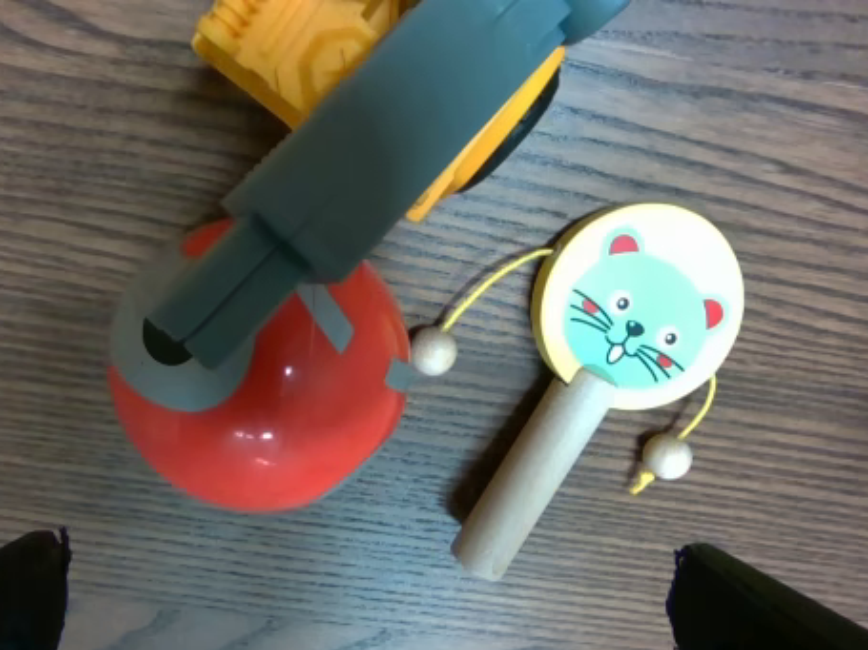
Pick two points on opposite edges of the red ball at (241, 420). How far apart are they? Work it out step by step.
Actual size ≈ 5.0 cm
Edges: (146, 458), (406, 355)
Size in the image = √((406 - 146)² + (458 - 355)²) = 280 px
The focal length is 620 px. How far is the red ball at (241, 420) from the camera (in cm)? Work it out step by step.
Depth = focal length · actual size / size in the image = 620 · 5.0 / 280 = 11.1 cm
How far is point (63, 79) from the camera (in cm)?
13.9
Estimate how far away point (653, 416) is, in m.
0.17
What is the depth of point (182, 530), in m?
0.17
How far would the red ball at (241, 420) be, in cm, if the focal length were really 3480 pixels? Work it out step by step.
Depth = focal length · actual size / size in the image = 3480 · 5.0 / 280 = 62.1 cm
